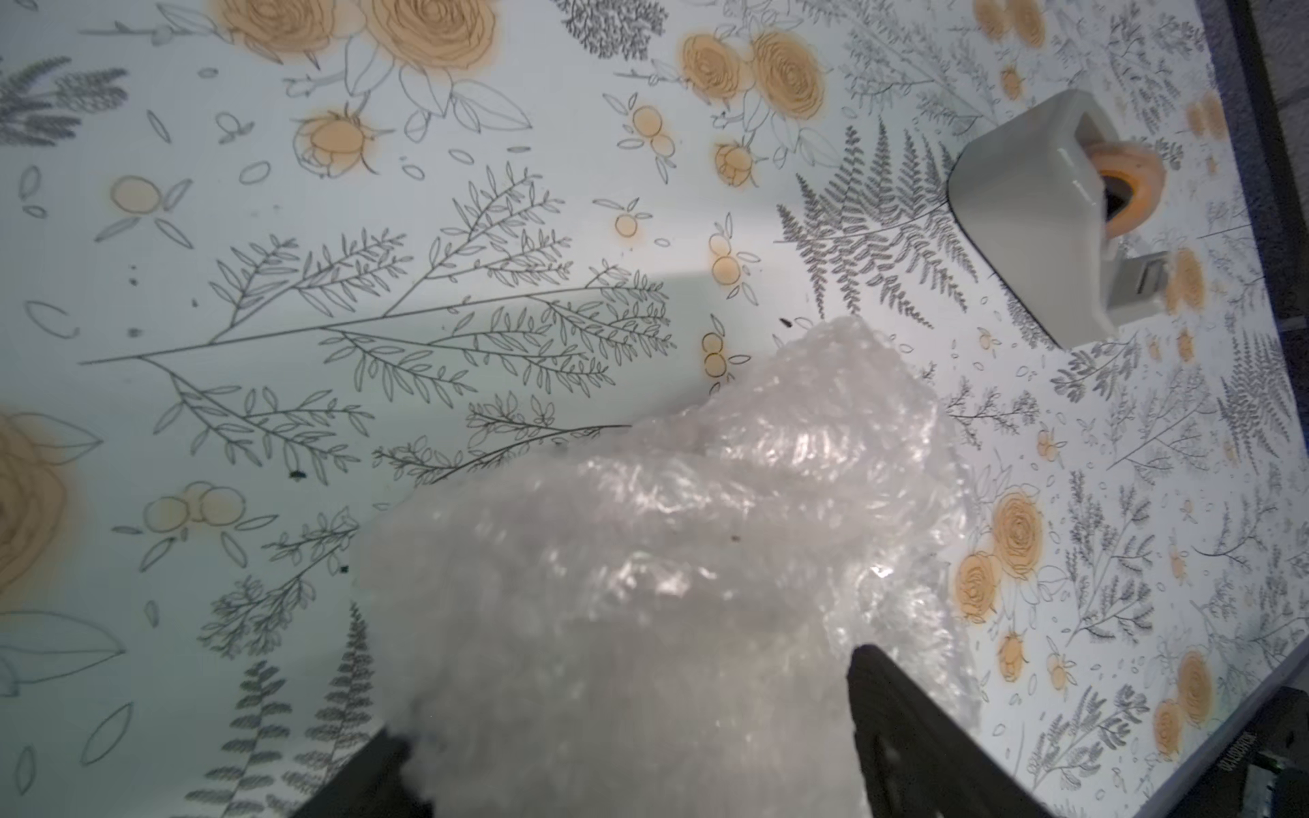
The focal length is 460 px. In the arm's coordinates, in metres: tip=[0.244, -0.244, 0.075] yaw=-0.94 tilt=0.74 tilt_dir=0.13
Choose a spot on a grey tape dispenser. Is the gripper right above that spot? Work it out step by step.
Grey tape dispenser: at (1027, 213)
Where the gripper would land: (589, 603)
Error right in the picture ≈ 0.201 m
Error up in the picture ≈ 0.155 m
Picture right, in the arm's axes = (cos(yaw), sin(yaw)) = (cos(-0.94), sin(-0.94)) = (0.590, -0.808)
Picture up, in the arm's axes = (-sin(yaw), cos(yaw)) = (0.808, 0.590)
Move = error right · picture right + error up · picture up = 0.201 · (0.590, -0.808) + 0.155 · (0.808, 0.590) = (0.244, -0.071) m
Target = tip + move = (0.244, -0.244) + (0.244, -0.071) = (0.488, -0.315) m
Distance to move = √(0.244² + (-0.071)²) = 0.254 m
Lined up (within 0.02 m)? 0.254 ≥ 0.02, so no
